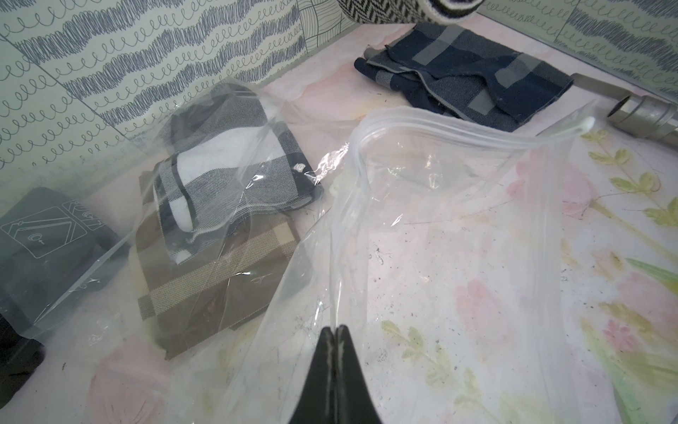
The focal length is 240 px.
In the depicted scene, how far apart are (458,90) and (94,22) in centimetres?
54.8

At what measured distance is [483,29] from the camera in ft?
1.642

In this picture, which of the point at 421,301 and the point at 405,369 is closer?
the point at 405,369

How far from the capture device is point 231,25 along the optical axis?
0.436m

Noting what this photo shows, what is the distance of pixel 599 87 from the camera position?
15.51 inches

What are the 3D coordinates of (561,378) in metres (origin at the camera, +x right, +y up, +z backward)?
(0.240, -0.171, -0.251)

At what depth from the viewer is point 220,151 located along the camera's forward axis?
365 mm

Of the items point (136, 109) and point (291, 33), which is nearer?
point (136, 109)

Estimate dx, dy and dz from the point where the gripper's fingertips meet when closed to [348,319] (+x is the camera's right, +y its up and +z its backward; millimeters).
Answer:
(17, -84, -205)

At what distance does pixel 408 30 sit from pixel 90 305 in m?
0.728

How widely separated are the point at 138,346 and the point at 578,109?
29.13 inches

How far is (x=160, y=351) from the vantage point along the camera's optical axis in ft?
1.027

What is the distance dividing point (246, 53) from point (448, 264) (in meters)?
0.519

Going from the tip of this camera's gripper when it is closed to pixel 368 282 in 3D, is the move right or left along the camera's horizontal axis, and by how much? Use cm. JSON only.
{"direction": "right", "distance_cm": 4.4}

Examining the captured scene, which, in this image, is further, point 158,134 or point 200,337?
point 158,134

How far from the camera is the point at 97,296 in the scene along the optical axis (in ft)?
1.172

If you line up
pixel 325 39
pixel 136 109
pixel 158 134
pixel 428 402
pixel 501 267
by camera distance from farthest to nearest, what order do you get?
pixel 325 39 > pixel 158 134 > pixel 136 109 > pixel 501 267 > pixel 428 402

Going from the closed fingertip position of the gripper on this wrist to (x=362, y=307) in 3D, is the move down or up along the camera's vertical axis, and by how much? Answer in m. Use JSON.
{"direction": "down", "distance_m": 0.070}

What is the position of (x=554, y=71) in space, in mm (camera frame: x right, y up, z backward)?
(353, 202, -380)

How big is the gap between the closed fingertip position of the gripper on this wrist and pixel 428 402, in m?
0.241

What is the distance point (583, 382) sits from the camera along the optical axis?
247 millimetres

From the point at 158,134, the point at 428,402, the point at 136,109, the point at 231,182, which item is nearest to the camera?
the point at 428,402

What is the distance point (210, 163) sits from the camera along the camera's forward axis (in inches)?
13.93

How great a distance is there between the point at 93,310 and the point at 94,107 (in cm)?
30.7

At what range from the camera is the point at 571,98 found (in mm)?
397

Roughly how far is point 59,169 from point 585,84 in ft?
3.040

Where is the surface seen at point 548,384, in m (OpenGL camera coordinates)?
(0.225, -0.176, -0.250)
